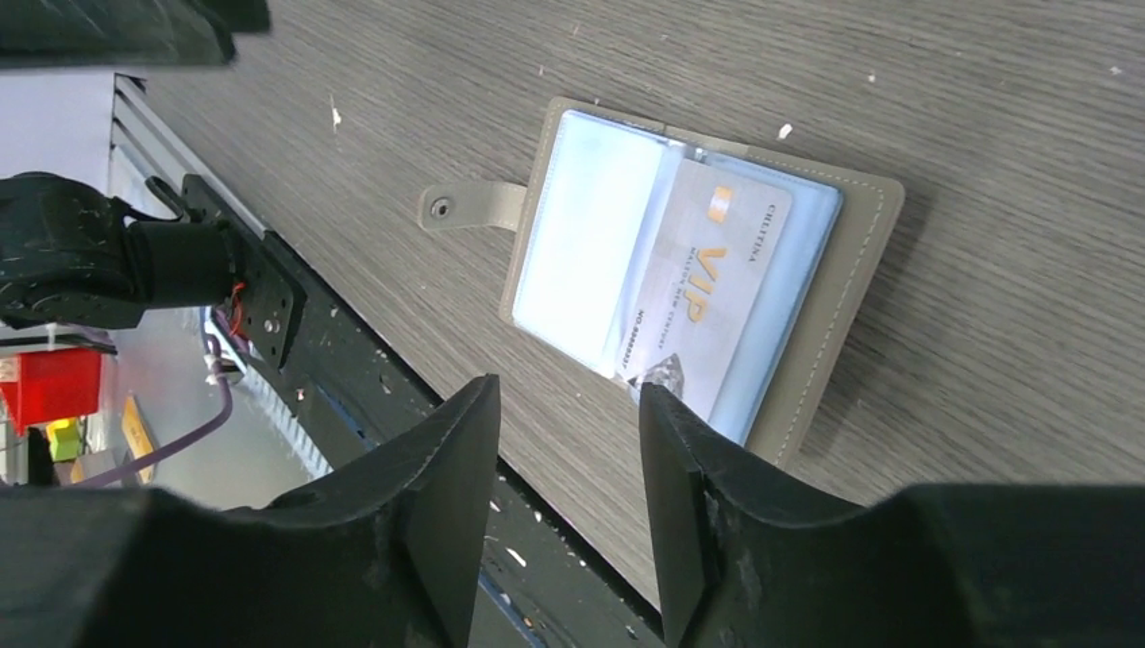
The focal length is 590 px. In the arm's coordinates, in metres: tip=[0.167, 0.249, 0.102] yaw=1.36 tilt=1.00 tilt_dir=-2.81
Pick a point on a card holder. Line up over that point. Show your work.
Card holder: at (463, 203)
Spot straight below the gripper: (684, 365)
Gap right in the picture: about -0.109 m
Gap up in the picture: about 0.063 m
Picture right, in the arm's axes = (cos(yaw), sin(yaw)) = (cos(1.36), sin(1.36)) = (0.209, 0.978)
Picture up, in the arm's axes = (-sin(yaw), cos(yaw)) = (-0.978, 0.209)
Move = gap right * picture right + gap up * picture up = -0.109 * (0.209, 0.978) + 0.063 * (-0.978, 0.209) = (-0.084, -0.093) m
Target = tip + move = (0.167, 0.249) + (-0.084, -0.093) = (0.083, 0.156) m
Distance to move = sqrt((-0.084)^2 + (-0.093)^2) = 0.125 m
Lined up already (within 0.02 m)? 0.125 >= 0.02, so no
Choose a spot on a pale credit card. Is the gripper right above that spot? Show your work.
Pale credit card: at (725, 212)
Spot straight below the gripper: (684, 365)
Gap right in the picture: about 0.014 m
Gap up in the picture: about 0.051 m
Picture right, in the arm's axes = (cos(yaw), sin(yaw)) = (cos(1.36), sin(1.36)) = (0.209, 0.978)
Picture up, in the arm's axes = (-sin(yaw), cos(yaw)) = (-0.978, 0.209)
Move = gap right * picture right + gap up * picture up = 0.014 * (0.209, 0.978) + 0.051 * (-0.978, 0.209) = (-0.047, 0.024) m
Target = tip + move = (0.167, 0.249) + (-0.047, 0.024) = (0.120, 0.273) m
Distance to move = sqrt((-0.047)^2 + 0.024^2) = 0.053 m
Lined up (within 0.02 m)? 0.053 >= 0.02, so no
